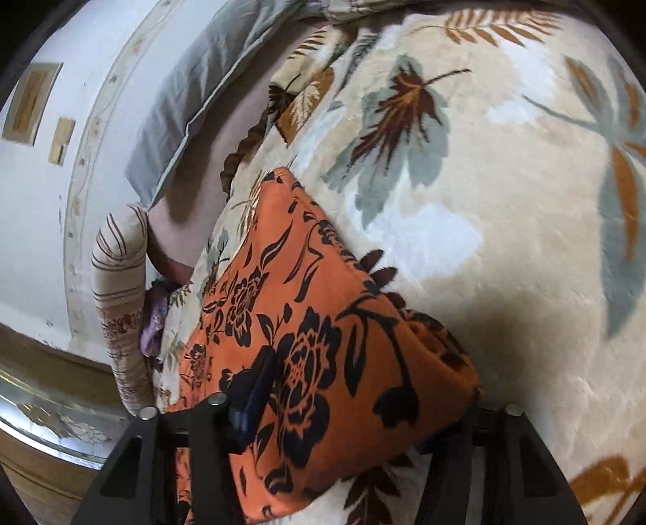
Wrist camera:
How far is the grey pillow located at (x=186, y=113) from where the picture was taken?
32.1 cm
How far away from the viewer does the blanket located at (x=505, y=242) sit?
8.5 cm
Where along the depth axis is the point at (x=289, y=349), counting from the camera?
13.2 cm
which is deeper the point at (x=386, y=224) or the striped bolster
the striped bolster
